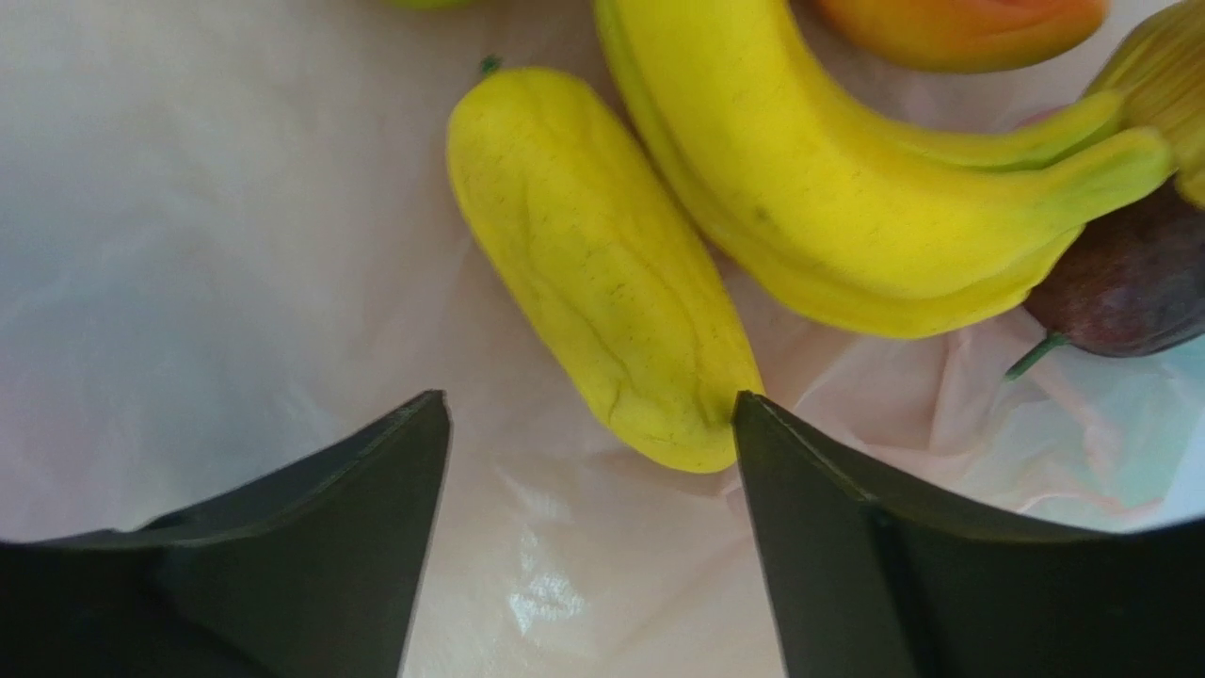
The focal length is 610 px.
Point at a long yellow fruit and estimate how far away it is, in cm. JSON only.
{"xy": [608, 269], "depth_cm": 14.0}
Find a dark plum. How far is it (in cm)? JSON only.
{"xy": [1125, 283], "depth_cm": 15.9}
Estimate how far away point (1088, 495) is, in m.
0.217
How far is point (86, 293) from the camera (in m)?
0.166
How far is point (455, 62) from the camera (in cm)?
16.6
